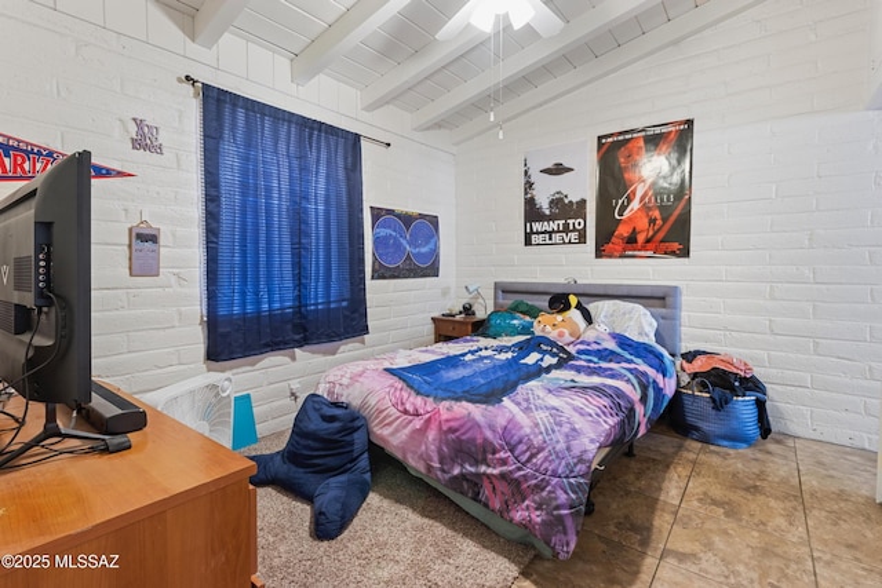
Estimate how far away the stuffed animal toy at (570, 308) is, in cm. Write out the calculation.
Endpoints: (549, 298), (593, 322)
Actual size ≈ 39.1 cm
Size in the image = √((593 - 549)² + (322 - 298)²) = 50 px
Focal length ≈ 420 px
Distance from the camera = focal length · actual size / size in the image = 420 · 39.1 / 50 = 328.4 cm
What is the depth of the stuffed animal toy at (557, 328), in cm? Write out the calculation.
Endpoints: (535, 319), (581, 336)
Actual size ≈ 35.3 cm
Size in the image = √((581 - 535)² + (336 - 319)²) = 49 px
Distance from the camera = focal length · actual size / size in the image = 420 · 35.3 / 49 = 302.6 cm
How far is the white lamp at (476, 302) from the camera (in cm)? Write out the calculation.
Endpoints: (470, 284), (484, 317)
Actual size ≈ 35.9 cm
Size in the image = √((484 - 470)² + (317 - 284)²) = 36 px
Distance from the camera = focal length · actual size / size in the image = 420 · 35.9 / 36 = 418.8 cm
